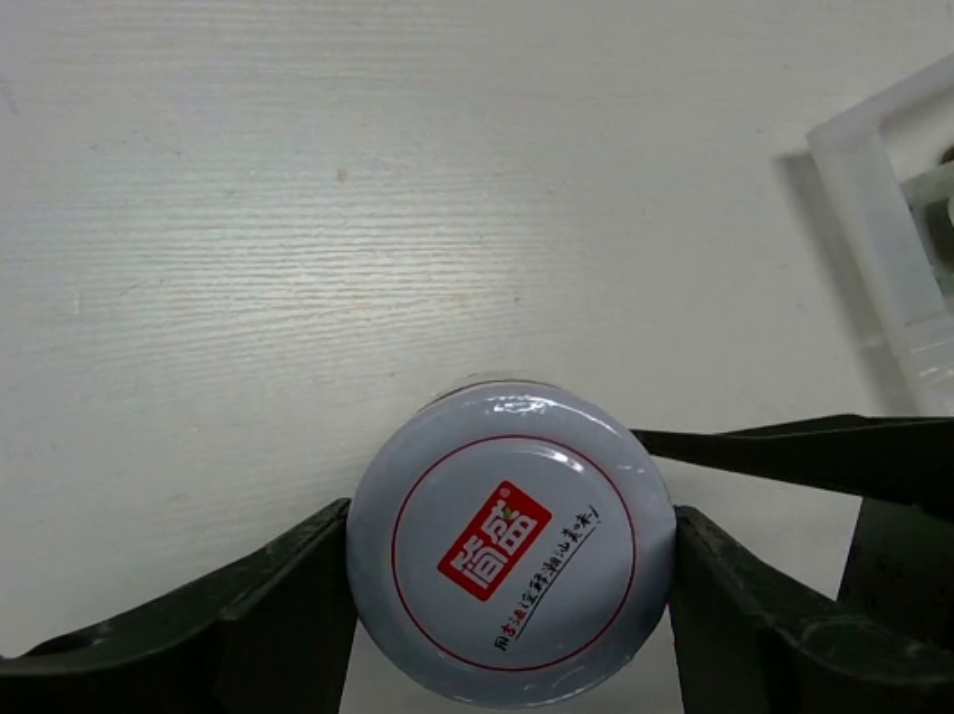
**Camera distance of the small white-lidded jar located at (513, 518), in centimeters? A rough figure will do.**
Approximately 13 cm.

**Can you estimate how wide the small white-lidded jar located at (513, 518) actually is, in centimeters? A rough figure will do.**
Approximately 6 cm.

